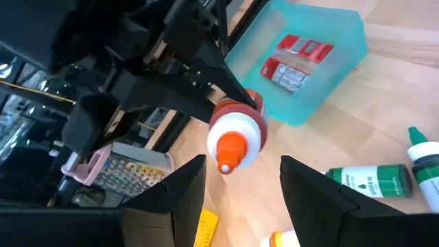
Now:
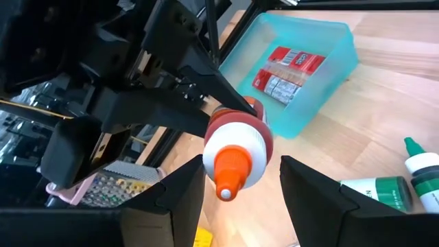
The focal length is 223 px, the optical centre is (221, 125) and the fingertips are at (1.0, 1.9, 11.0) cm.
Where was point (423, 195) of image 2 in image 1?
[423, 182]
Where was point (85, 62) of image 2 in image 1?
[110, 46]
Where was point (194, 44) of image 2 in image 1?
[207, 39]
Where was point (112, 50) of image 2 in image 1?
[135, 39]
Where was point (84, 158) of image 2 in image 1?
[100, 131]
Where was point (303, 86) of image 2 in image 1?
[311, 74]
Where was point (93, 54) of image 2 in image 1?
[118, 40]
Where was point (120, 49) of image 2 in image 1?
[142, 39]
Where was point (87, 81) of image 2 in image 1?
[109, 64]
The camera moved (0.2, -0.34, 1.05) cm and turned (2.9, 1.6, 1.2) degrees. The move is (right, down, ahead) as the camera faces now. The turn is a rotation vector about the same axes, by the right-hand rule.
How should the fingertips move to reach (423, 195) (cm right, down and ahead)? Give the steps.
Match in image 1: (423, 182)
Lens distortion: small
With the camera's turn undone = (423, 182) rotated by (-2.9, -1.6, -1.2) degrees = (416, 188)
Disparity in x = 416 - 423 = -7 px, too small to triangulate
Depth by eye ~ 20.2 cm
Right of the camera ~ 18.6 cm
Down from the camera ~ 6.4 cm
From the fingertips = (right, down, depth) - fingertips = (18.6, 6.4, 20.2) - (1.0, 1.9, 11.0) = (17.6, 4.5, 9.2) cm
Would the fingertips close on that exact spot? no
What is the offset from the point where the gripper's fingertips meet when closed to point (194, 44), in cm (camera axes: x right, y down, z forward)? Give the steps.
Match in image 1: (207, 39)
Lens distortion: small
With the camera's turn undone = (207, 39) rotated by (-2.9, -1.6, -1.2) degrees = (199, 52)
Disparity in y = 52 - 44 = 8 px, too small to triangulate
Depth by eye ~ 12.8 cm
Right of the camera = (x - centre x) * depth / focal length = (194 - 221) * 12.8 / 223 = -1.5 cm
Down from the camera = (y - centre y) * depth / focal length = (44 - 125) * 12.8 / 223 = -4.6 cm
From the fingertips = (right, down, depth) - fingertips = (-1.5, -4.6, 12.8) - (1.0, 1.9, 11.0) = (-2.5, -6.5, 1.8) cm
Would the fingertips close on that exact spot? no
